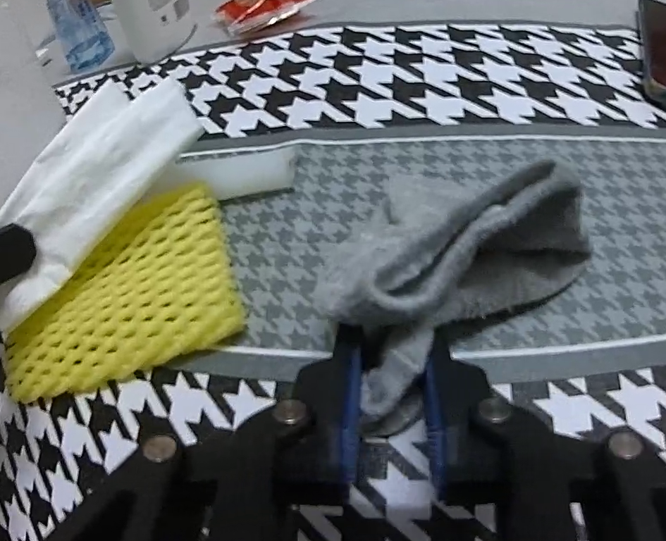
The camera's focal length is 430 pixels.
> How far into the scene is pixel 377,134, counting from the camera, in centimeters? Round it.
Approximately 19 cm
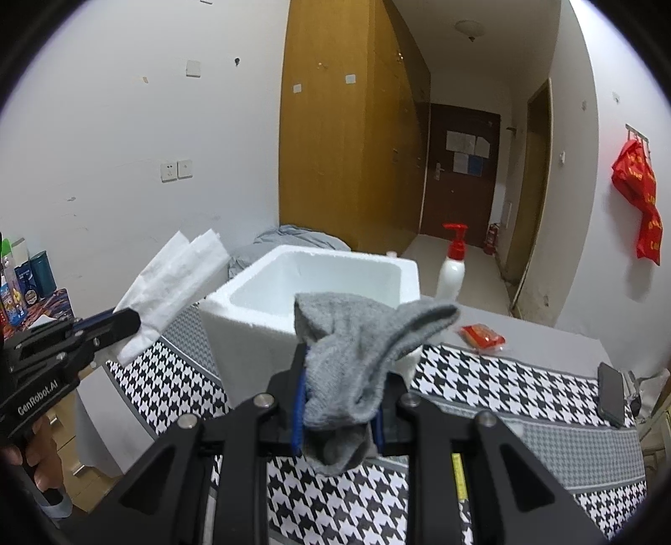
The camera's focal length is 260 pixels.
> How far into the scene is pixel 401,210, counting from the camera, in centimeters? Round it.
Approximately 242 cm
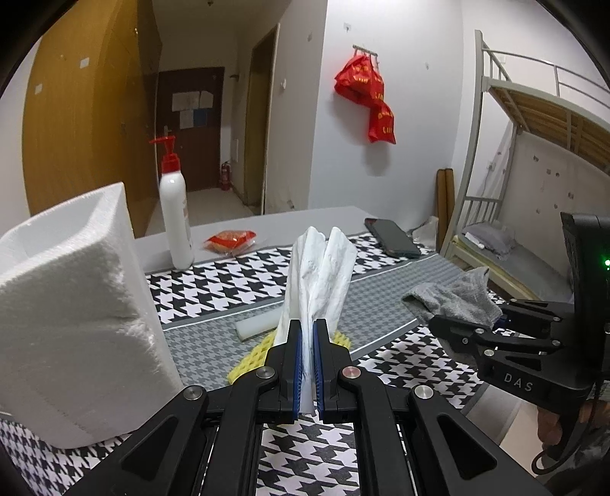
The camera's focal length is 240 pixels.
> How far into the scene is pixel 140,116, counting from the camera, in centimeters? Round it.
Approximately 162 cm
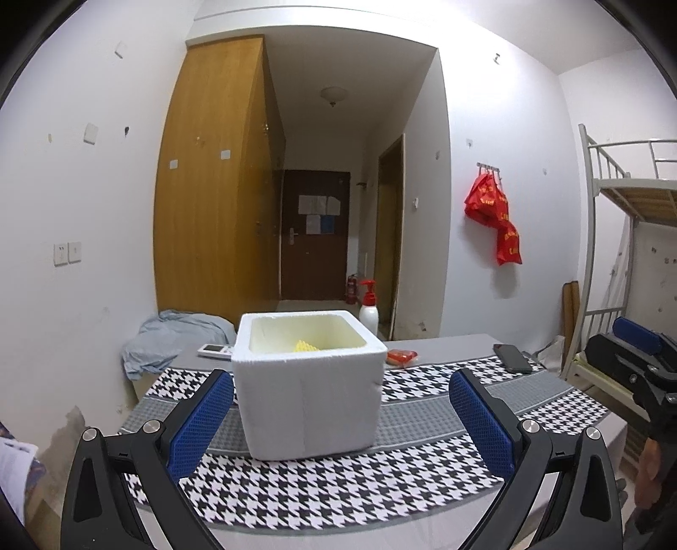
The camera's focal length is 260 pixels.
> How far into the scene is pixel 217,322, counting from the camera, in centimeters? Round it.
Approximately 139 cm
